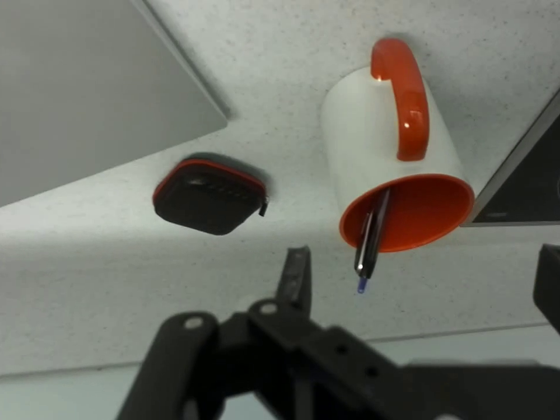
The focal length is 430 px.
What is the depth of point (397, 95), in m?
0.213
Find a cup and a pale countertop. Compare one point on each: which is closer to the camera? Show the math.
Cup: at (364, 139), depth: about 24.6 cm
Pale countertop: at (291, 134), depth: about 32.2 cm
Compare the depths: 24.6 < 32.2
Answer: cup
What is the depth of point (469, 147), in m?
0.365
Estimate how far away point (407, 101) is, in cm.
21.0
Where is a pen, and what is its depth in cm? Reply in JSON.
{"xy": [374, 233], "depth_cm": 27.2}
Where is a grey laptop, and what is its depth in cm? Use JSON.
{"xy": [69, 100], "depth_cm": 24.5}
